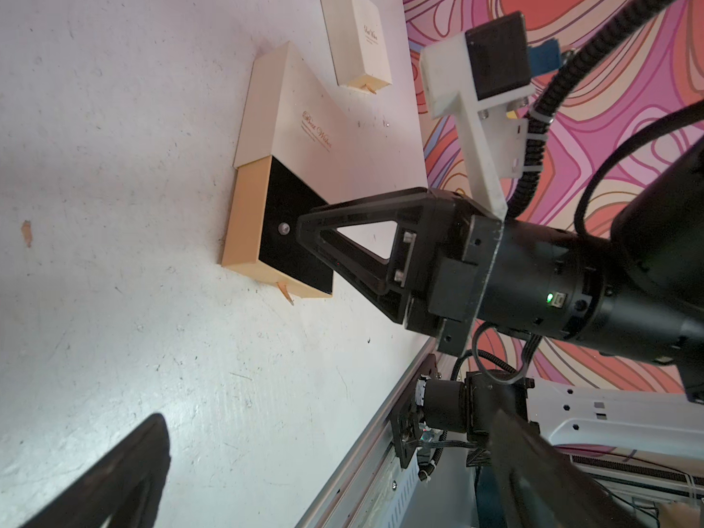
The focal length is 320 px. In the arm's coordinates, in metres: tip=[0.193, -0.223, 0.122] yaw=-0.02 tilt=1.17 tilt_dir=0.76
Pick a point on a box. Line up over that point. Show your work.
Box: pixel (350, 12)
Where the gripper would land: (125, 397)
Gap right in the picture ~ 0.166 m
Gap up in the picture ~ 0.340 m
Picture right, in the arm's axes = (cos(yaw), sin(yaw)) = (cos(-0.02), sin(-0.02)) = (1.000, -0.020)
Picture up, in the arm's axes = (-sin(yaw), cos(yaw)) = (0.020, 1.000)
Move = gap right * picture right + gap up * picture up = 0.166 * (1.000, -0.020) + 0.340 * (0.020, 1.000) = (0.173, 0.337) m
New position = tip + move = (0.193, -0.223) + (0.173, 0.337) = (0.366, 0.114) m
Distance to move = sqrt(0.173**2 + 0.337**2) = 0.379 m
Lined up already (within 0.02 m)? 0.379 >= 0.02, so no
